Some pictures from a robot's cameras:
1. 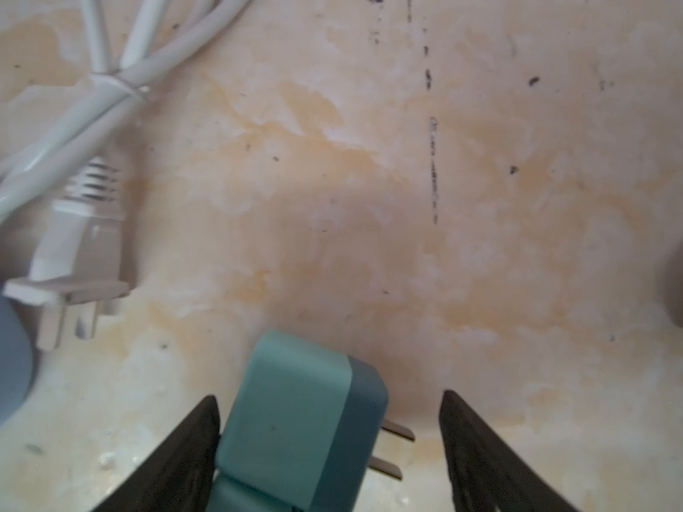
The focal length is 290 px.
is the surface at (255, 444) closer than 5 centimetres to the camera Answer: no
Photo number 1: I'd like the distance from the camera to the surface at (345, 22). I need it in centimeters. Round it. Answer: 12 centimetres
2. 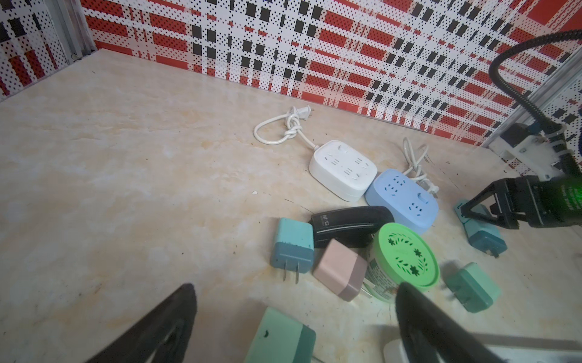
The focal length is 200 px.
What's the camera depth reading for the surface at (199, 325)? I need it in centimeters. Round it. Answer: 17 centimetres
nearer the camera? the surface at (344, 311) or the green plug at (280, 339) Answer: the green plug at (280, 339)
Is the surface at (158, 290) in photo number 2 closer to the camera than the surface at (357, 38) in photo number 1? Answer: no
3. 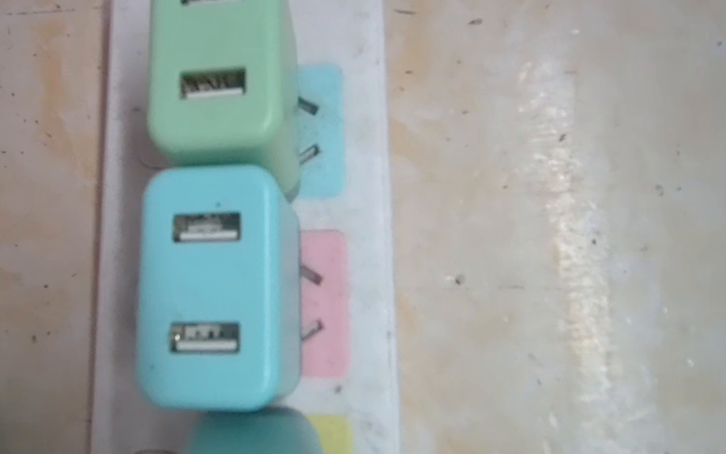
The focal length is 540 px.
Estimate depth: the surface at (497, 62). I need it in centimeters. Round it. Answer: 18 centimetres
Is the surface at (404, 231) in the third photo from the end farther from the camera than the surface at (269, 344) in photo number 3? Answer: yes
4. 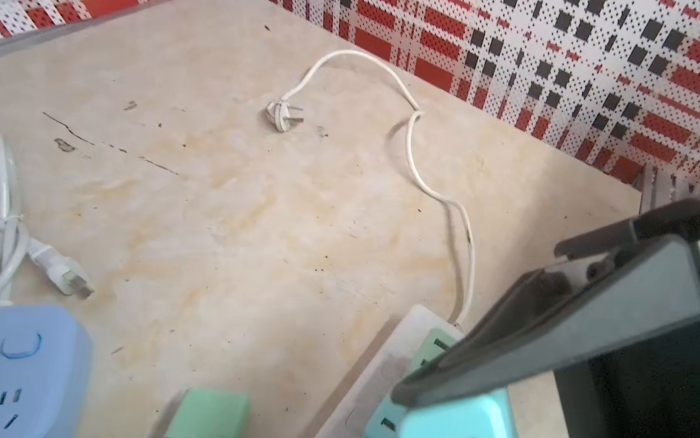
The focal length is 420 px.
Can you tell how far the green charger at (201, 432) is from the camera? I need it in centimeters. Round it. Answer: 29 centimetres
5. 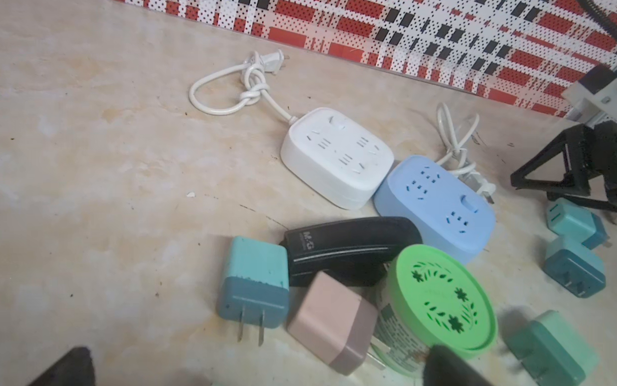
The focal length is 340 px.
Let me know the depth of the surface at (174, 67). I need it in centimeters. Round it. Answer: 37 centimetres
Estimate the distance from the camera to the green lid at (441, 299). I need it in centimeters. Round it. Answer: 23 centimetres
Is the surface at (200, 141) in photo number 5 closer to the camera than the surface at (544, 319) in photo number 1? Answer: no
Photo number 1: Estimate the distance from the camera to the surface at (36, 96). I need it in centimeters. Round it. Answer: 10 centimetres
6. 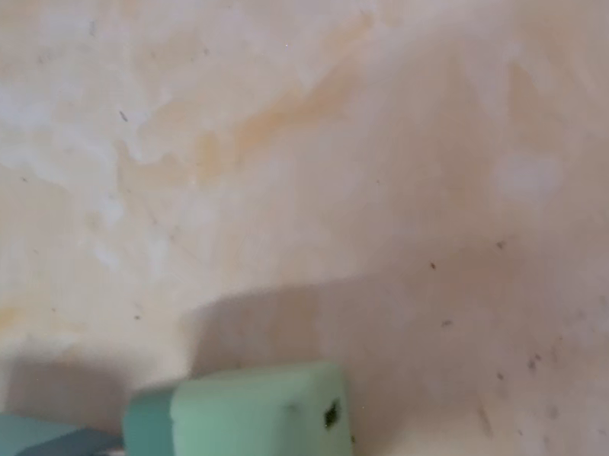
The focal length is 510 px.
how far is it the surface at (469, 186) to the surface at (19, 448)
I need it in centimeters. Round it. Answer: 12 centimetres
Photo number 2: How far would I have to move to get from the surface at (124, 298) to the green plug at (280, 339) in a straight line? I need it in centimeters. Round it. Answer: 13 centimetres
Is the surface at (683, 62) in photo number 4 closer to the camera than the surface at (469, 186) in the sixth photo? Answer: no
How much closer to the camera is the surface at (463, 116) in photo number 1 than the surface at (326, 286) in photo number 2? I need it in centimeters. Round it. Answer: 9 centimetres
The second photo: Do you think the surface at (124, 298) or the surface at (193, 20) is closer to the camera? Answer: the surface at (124, 298)
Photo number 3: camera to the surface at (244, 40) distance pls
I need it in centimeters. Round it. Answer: 10 centimetres
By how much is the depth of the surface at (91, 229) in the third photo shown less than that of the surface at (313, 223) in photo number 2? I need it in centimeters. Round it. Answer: 7 centimetres
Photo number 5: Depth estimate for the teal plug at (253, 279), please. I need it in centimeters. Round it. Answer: 21 centimetres
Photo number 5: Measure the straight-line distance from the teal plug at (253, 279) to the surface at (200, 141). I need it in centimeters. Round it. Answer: 15 centimetres
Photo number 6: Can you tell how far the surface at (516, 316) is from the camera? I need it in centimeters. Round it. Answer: 12 centimetres
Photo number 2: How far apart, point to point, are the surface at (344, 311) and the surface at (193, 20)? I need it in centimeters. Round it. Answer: 57 centimetres
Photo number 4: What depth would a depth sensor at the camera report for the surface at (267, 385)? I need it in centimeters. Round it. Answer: 33 centimetres
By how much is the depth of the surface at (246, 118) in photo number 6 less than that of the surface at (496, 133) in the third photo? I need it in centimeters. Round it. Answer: 3 centimetres
